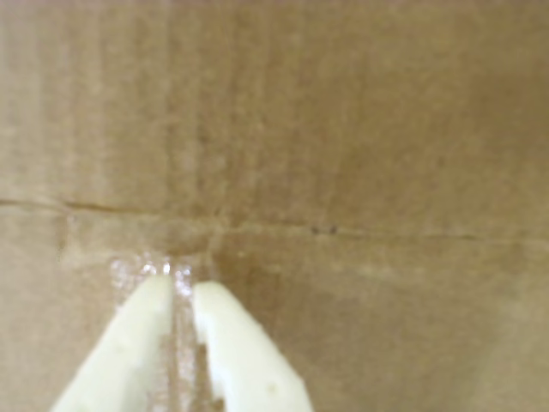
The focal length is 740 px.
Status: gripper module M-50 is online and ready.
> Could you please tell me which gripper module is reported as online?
Module M-50.
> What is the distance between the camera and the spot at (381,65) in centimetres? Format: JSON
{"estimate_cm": 7.8}
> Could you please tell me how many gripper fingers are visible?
There are two gripper fingers visible.
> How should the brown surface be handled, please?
Gently, without pressing or tearing it.
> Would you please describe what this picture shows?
Two pale gripper fingers point toward a brown, cardboard-like surface with a thin seam across it and a shiny patch near the fingertips.
